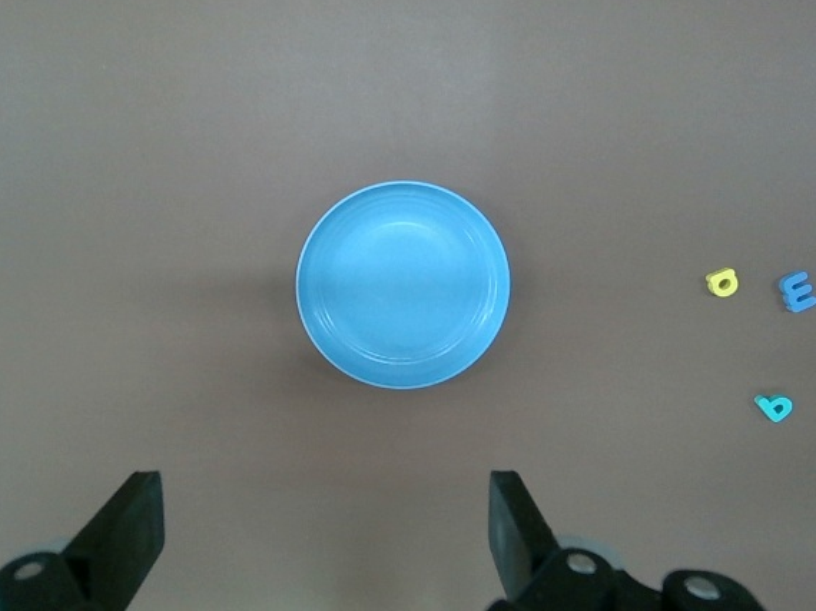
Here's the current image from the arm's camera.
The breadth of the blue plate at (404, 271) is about 8 in.
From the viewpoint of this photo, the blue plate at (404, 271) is 21 in away.
